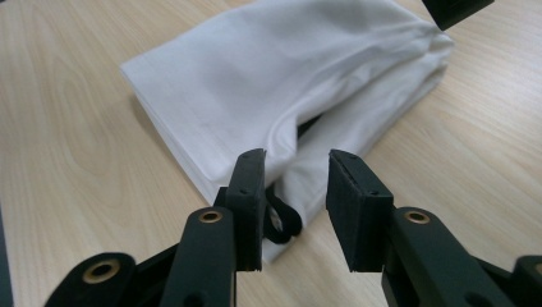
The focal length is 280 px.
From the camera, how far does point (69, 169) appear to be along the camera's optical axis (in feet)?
0.616

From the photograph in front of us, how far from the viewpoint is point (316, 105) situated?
0.559 ft

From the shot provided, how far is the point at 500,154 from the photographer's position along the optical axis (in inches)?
6.15

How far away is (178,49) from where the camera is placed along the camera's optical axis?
0.750 ft

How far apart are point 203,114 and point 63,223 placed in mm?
107

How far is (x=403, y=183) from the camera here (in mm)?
153

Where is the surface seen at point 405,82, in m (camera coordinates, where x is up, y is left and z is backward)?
(0.047, -0.089, -0.181)

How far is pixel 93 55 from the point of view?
0.267 m

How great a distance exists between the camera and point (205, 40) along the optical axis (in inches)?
8.99

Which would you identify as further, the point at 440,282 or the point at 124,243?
the point at 124,243

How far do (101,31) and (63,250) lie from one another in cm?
23.9

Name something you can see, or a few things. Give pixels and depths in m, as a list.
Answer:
- cloth [256,83]: 0.196 m

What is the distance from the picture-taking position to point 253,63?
0.206 meters

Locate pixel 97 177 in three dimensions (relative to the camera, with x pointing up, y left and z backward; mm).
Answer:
(-15, 113, -181)

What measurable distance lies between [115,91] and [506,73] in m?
0.295

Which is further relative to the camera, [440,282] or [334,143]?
[334,143]

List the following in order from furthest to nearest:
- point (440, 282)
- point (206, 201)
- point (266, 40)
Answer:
point (266, 40), point (206, 201), point (440, 282)

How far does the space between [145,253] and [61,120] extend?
0.144 metres
